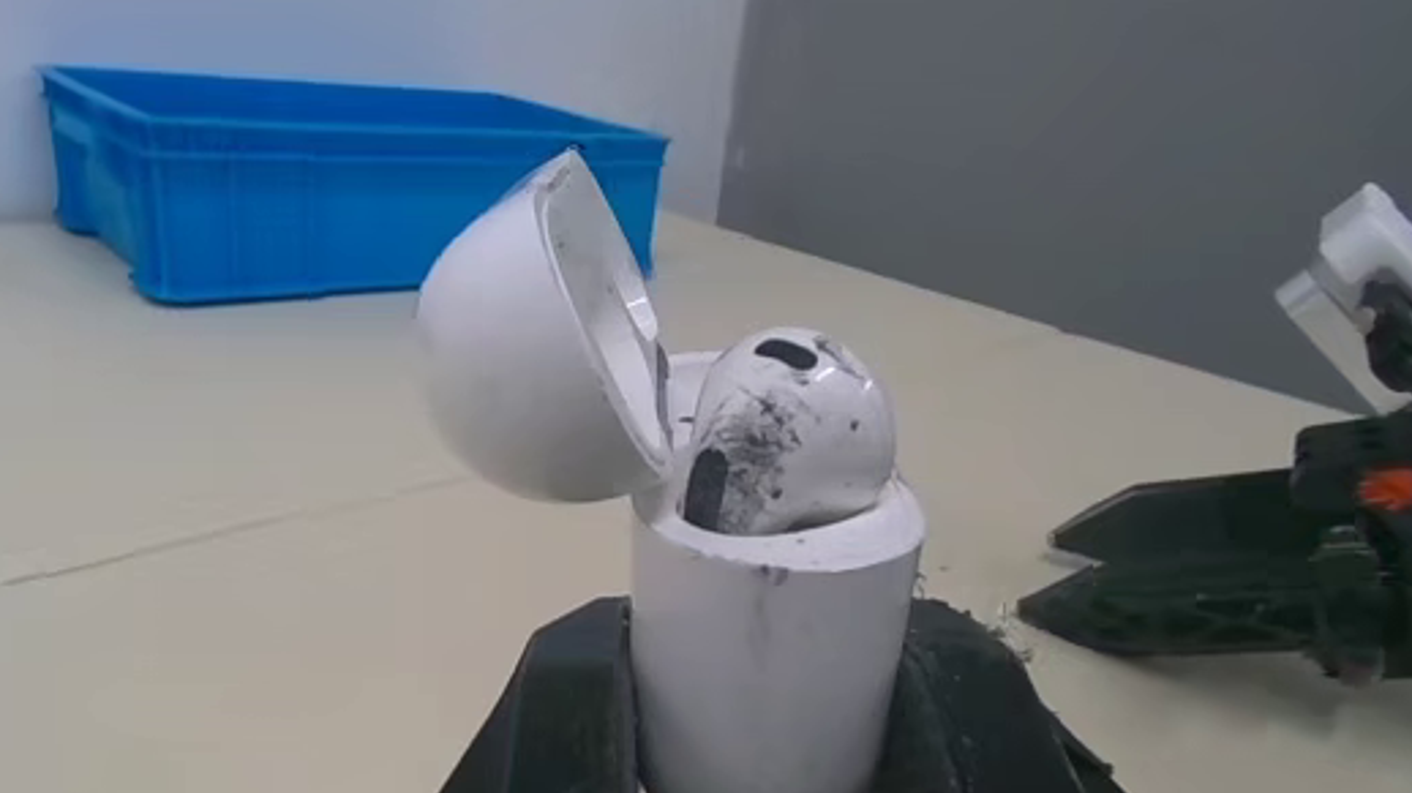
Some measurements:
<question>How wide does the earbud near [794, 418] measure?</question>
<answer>1.4 centimetres</answer>
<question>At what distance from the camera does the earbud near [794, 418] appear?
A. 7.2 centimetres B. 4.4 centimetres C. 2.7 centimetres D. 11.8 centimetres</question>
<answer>A</answer>
